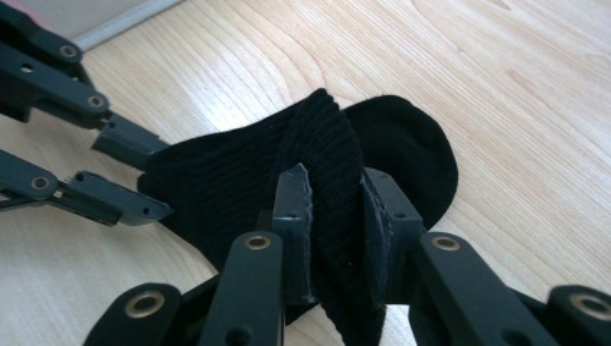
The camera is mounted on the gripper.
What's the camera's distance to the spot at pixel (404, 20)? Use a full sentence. The depth of the spot at pixel (404, 20) is 23.4 centimeters.
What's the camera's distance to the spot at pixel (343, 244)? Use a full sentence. The depth of the spot at pixel (343, 244) is 9.3 centimeters.
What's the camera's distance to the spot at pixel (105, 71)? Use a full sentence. The depth of the spot at pixel (105, 71) is 21.3 centimeters.
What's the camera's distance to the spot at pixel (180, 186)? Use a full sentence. The depth of the spot at pixel (180, 186) is 14.5 centimeters.
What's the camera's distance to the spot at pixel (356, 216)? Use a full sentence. The depth of the spot at pixel (356, 216) is 9.6 centimeters.
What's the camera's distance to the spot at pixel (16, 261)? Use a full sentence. The depth of the spot at pixel (16, 261) is 16.3 centimeters.
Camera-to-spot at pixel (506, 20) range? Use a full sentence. The distance from the camera to the spot at pixel (506, 20) comes out to 23.5 centimeters.
